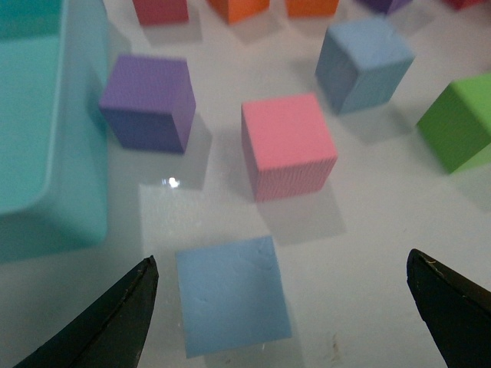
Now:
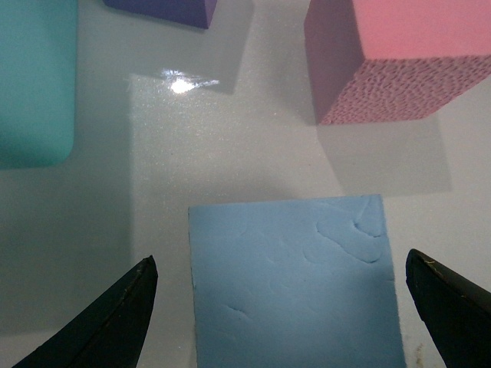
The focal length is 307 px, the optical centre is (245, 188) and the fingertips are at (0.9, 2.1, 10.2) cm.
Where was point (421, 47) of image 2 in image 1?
[286, 159]
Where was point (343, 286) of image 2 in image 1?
[253, 282]
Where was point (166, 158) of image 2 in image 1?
[163, 233]
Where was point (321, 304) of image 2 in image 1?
[243, 292]
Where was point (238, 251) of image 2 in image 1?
[201, 271]
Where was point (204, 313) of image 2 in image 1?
[186, 302]
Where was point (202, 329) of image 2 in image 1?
[185, 310]
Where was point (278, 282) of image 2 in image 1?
[221, 284]
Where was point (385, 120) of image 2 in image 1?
[296, 195]
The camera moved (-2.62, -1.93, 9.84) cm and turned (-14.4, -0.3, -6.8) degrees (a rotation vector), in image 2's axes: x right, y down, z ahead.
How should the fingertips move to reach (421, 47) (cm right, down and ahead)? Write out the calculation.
In image 1: (286, 159)
Lens distortion: small
Without the rotation = (286, 159) rotated by (14.4, 0.3, 6.8) degrees = (298, 83)
Disparity in x = 298 - 421 = -123 px
Pixels from centre = 298 - 245 = 53 px
Depth = (focal length × move right - pixels from centre × move ahead) / disparity = (307 × (-2.62) - 53 × 9.84) / (-123) = (-804.34 - 521.52) / (-123) = -1325.86 / (-123) = 10.8 cm
Right of the camera = (x - centre x) × depth / focal length = (421 - 245) × 10.8 / 307 = 6.2 cm
Down from the camera = (y - centre y) × depth / focal length = (47 - 188) × 10.8 / 307 = -5.0 cm
Offset = (right, down, depth) - fingertips = (6.2, -5.0, 10.8) - (0.9, 2.1, 10.2) = (5.3, -7.1, 0.6) cm
Would the fingertips close on that exact spot? no
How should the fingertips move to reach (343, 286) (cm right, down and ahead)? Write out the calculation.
In image 1: (253, 282)
Lens distortion: small
Without the rotation = (253, 282) rotated by (14.4, 0.3, 6.8) degrees = (248, 203)
Disparity in x = 248 - 343 = -95 px
Pixels from centre = 248 - 245 = 3 px
Depth = (focal length × move right - pixels from centre × move ahead) / disparity = (307 × (-2.62) - 3 × 9.84) / (-95) = (-804.34 - 29.52) / (-95) = -833.86 / (-95) = 8.8 cm
Right of the camera = (x - centre x) × depth / focal length = (343 - 245) × 8.8 / 307 = 2.8 cm
Down from the camera = (y - centre y) × depth / focal length = (286 - 188) × 8.8 / 307 = 2.8 cm
Offset = (right, down, depth) - fingertips = (2.8, 2.8, 8.8) - (0.9, 2.1, 10.2) = (1.9, 0.7, -1.4) cm
Would the fingertips close on that exact spot? yes
